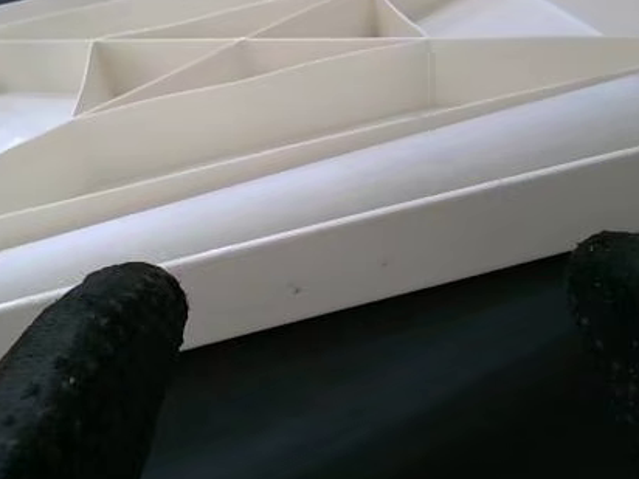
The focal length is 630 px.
How much distance separates the camera from the spot at pixel [76, 417]?
(A) 6.5 cm
(B) 4.0 cm
A
For this image, is the camera closer to the spot at pixel [120, 349] or not, when compared with the spot at pixel [459, 392]?
(A) No
(B) Yes
B
So is the spot at pixel [81, 210] further from the camera than 9 cm, would you say?
(A) Yes
(B) No
A
How far is the spot at pixel [411, 259] from where the picture was taken?
(A) 8.5 cm
(B) 17.7 cm
(C) 2.0 cm
(D) 4.1 cm
B
Find the real distance, not the image one, between the spot at pixel [81, 210] and the spot at pixel [597, 109].
(A) 22.6 cm
(B) 14.8 cm
B
